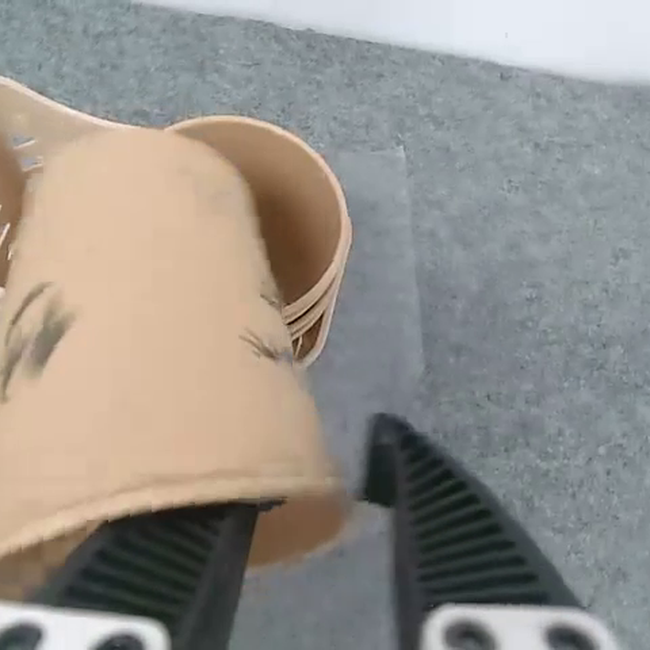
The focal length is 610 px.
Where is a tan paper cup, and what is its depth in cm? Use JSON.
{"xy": [293, 183], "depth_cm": 21.2}
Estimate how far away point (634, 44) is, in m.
0.481
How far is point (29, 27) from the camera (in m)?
0.407
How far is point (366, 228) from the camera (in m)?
0.427
